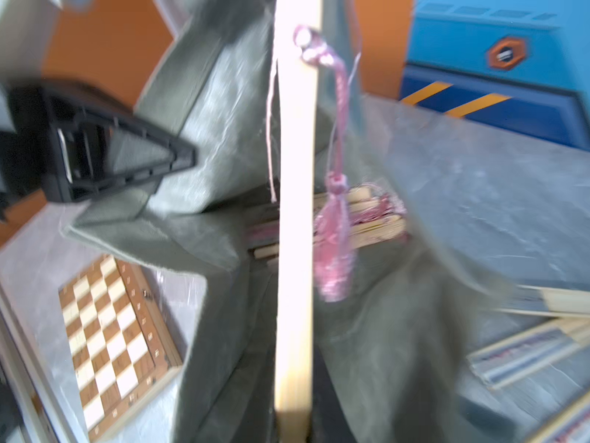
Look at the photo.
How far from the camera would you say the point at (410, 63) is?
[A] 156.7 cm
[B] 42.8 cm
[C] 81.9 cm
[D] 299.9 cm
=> [B] 42.8 cm
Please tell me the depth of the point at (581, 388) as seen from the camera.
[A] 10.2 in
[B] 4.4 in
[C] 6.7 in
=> [A] 10.2 in
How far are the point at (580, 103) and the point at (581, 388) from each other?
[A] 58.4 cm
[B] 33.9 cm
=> [B] 33.9 cm
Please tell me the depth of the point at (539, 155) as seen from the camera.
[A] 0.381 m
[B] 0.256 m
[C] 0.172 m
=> [A] 0.381 m
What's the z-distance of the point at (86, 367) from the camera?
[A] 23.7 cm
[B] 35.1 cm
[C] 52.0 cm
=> [B] 35.1 cm
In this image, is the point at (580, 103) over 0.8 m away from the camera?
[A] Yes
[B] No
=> [B] No
